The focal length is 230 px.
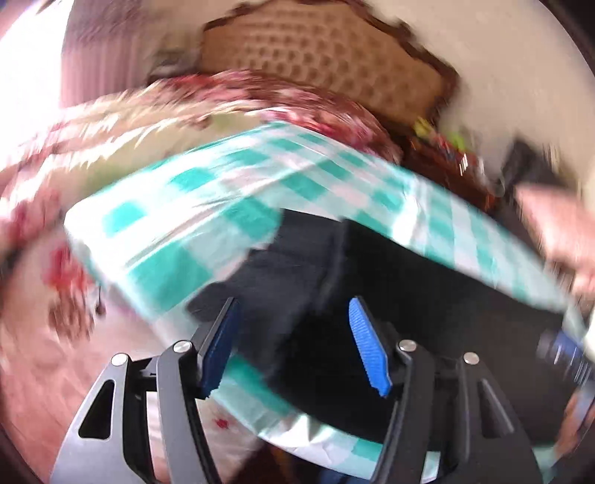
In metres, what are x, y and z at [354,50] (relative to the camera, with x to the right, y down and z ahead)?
(0.358, -1.210, 1.016)

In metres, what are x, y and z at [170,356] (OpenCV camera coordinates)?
(-0.043, 0.037, 0.062)

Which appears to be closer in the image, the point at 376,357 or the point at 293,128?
the point at 376,357

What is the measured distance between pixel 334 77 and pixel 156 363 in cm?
161.8

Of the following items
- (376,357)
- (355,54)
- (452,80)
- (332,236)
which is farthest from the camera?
(355,54)

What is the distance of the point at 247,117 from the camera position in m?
0.56

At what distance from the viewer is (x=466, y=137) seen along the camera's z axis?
3.437 ft

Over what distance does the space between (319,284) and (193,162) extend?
27.7cm

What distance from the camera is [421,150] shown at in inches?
35.73

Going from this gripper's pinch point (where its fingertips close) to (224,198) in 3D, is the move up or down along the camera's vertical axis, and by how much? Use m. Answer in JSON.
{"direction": "up", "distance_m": 0.089}

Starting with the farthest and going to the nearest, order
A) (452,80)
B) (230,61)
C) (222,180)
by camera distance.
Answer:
(230,61) > (452,80) > (222,180)

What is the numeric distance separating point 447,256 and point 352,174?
23.0 centimetres

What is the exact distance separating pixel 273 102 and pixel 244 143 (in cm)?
63.4

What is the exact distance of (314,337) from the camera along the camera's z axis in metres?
0.13

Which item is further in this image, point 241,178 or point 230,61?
point 230,61

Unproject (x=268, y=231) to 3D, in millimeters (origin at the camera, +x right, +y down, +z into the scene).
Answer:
(-30, -14, 237)

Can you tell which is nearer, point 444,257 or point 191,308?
point 191,308

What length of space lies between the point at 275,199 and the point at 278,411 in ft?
0.76

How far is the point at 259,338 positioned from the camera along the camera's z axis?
128mm

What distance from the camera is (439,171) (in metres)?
0.91

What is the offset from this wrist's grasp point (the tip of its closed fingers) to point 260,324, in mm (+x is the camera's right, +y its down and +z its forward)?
(-22, 14, 4)

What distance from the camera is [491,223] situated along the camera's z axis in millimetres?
457

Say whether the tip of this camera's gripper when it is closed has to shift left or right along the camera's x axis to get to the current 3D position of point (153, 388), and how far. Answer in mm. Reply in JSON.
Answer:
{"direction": "left", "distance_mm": 50}

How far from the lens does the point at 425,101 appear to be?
3.311 ft

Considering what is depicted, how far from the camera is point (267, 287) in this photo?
0.16 m

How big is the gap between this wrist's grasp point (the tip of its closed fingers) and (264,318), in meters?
0.02

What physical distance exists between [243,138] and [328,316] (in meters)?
0.40
